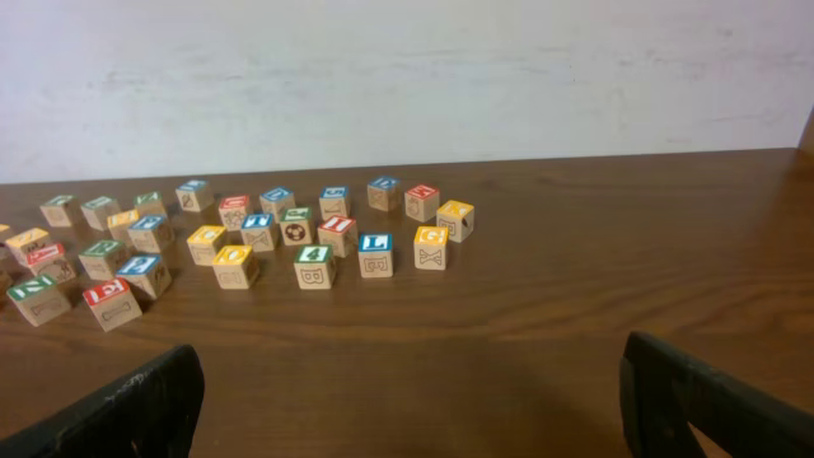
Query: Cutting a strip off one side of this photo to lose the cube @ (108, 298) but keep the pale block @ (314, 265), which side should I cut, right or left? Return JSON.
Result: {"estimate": "left"}
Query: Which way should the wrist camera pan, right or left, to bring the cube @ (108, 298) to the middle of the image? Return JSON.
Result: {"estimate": "left"}
